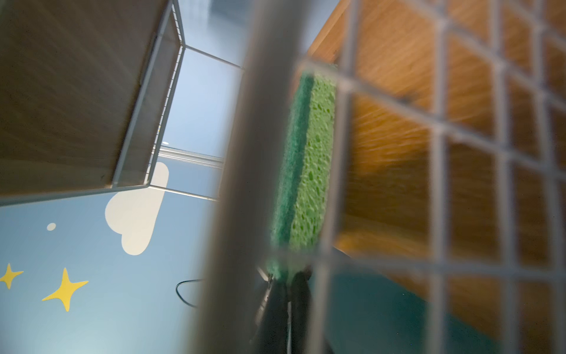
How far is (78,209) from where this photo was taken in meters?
0.660

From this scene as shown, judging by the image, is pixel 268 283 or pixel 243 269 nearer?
pixel 243 269

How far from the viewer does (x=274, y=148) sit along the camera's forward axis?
43 mm

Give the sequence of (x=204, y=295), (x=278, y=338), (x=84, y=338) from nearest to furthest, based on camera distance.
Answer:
(x=204, y=295)
(x=278, y=338)
(x=84, y=338)

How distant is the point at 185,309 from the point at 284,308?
81.5cm

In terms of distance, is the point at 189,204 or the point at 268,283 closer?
the point at 268,283

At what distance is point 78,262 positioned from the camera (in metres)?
0.623

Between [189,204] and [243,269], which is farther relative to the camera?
[189,204]

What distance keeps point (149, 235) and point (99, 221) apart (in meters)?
0.158

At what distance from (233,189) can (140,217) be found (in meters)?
0.854

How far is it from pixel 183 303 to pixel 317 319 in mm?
821

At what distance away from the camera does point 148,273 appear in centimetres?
67.6

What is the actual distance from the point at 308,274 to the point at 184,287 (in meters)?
0.797

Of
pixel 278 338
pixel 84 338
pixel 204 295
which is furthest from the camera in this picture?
pixel 84 338

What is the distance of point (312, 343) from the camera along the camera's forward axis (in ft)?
0.186

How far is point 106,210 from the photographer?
0.683 metres

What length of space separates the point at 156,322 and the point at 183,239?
24.4 centimetres

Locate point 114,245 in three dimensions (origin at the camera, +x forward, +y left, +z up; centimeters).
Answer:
(66.3, 56.4, -24.6)

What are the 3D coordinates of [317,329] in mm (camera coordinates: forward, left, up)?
(60, -10, -46)

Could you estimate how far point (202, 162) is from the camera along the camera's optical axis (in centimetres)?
84.2

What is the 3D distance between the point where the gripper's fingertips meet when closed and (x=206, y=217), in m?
0.767

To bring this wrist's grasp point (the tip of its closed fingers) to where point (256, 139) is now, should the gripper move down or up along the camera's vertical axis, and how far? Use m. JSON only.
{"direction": "up", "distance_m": 0.056}

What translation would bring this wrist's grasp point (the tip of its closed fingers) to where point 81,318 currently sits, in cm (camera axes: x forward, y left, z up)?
(49.8, 60.3, -37.1)

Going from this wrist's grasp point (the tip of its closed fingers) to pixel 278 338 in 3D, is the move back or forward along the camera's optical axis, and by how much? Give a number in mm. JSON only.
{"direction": "back", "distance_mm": 35}

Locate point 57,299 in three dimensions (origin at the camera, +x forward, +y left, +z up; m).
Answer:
(0.586, 0.666, -0.365)

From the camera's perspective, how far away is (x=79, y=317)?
59.2cm

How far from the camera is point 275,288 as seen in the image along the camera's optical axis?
76 millimetres
